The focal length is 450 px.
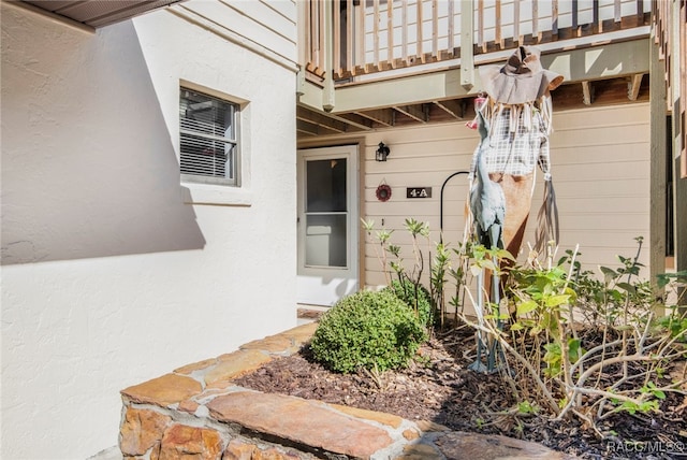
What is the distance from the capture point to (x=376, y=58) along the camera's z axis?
4051 millimetres

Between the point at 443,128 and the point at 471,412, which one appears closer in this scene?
the point at 471,412

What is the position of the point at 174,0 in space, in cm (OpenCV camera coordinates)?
(-81, -110, 215)

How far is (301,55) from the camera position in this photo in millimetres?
4062

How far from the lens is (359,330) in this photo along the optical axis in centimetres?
277

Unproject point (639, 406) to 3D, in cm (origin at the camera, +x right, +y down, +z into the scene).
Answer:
(112, 67, 170)

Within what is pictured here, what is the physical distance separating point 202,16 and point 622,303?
11.2ft

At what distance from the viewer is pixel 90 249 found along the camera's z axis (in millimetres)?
2428

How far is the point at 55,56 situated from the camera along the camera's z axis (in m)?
2.28

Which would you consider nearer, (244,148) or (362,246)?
(244,148)

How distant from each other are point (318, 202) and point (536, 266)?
12.3ft

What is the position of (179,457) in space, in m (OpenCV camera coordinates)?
(-0.84, 1.17, 2.30)

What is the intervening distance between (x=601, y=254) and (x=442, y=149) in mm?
1934

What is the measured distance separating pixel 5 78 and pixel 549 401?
2952 mm

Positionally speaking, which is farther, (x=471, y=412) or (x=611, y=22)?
(x=611, y=22)

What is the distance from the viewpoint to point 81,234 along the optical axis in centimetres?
238

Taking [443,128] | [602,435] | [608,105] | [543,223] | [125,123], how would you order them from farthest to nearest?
[443,128], [608,105], [543,223], [125,123], [602,435]

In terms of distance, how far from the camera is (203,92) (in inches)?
127

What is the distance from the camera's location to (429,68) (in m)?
4.97

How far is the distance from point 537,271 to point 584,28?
2.42 m

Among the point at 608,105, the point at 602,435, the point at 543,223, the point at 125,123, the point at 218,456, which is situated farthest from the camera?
the point at 608,105

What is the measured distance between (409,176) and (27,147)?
387 cm

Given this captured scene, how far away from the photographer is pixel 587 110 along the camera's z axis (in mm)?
4379
